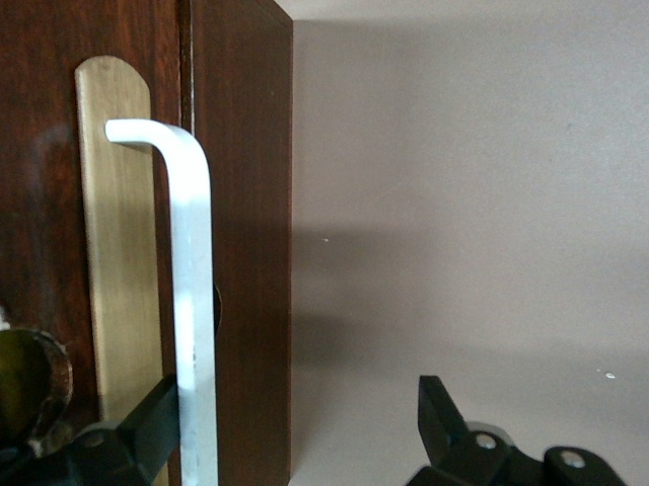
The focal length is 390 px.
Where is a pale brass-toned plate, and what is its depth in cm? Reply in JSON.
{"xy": [117, 253], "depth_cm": 13.5}
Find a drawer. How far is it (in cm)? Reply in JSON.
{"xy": [41, 263], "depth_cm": 11.5}
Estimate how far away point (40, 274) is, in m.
0.115
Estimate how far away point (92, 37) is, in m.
0.124
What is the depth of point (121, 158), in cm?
13.4
